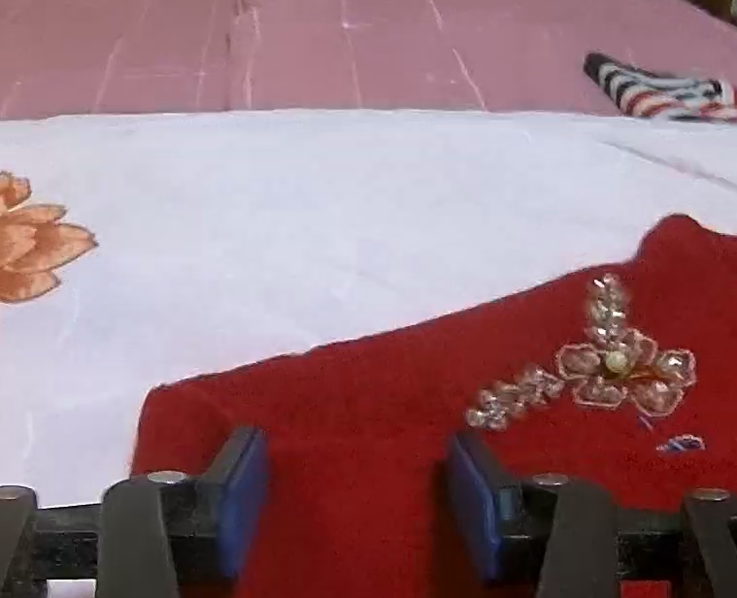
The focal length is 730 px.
which one is more distant the white floral sheet at (259, 207) or the striped garment at (678, 94)
striped garment
depth of the beaded flower at (619, 367)
Give it in centimeters.
18.0
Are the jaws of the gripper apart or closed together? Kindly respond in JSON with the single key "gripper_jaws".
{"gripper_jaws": "apart"}
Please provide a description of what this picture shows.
The image shows two gripper jaws positioned over a piece of red fabric with beaded decoration, which lies on a white cloth with an orange flower design, with a pink surface and a striped item beyond.
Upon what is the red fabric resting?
The red fabric is resting on a white cloth.
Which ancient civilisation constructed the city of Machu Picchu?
The Inca civilisation
I wonder if the point at (357, 31) is further away from the camera than the surface at (385, 191). (yes/no)
yes
